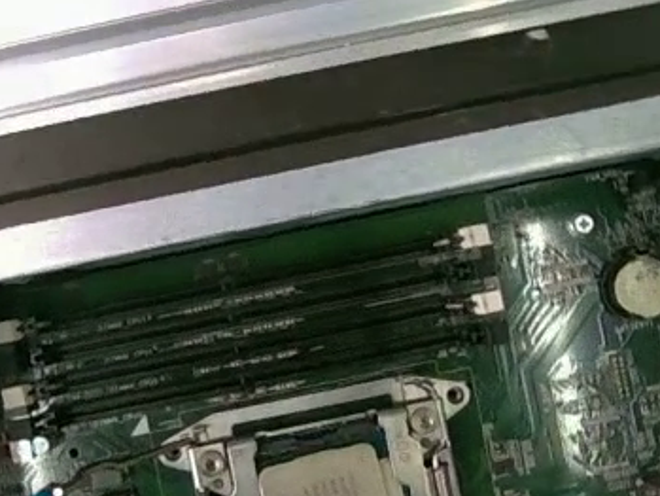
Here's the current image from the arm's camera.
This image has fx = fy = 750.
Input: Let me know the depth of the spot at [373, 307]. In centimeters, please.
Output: 24.5 cm
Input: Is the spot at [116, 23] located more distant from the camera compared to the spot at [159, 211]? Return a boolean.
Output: true
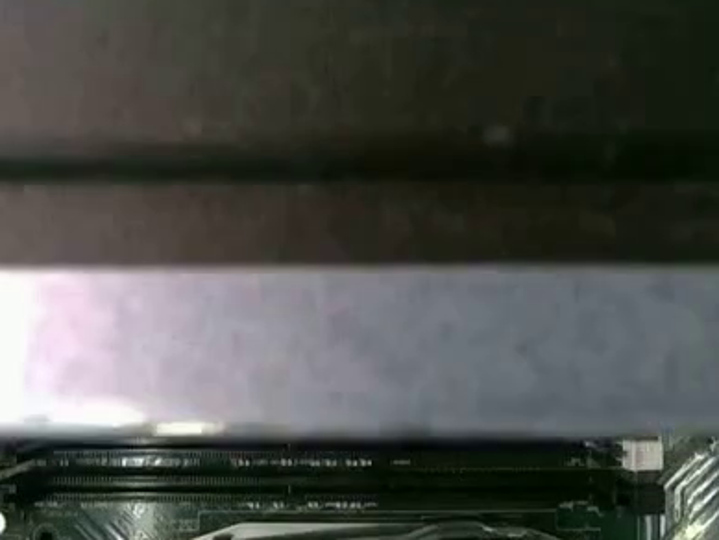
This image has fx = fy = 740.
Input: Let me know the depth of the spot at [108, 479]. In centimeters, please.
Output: 18.0 cm
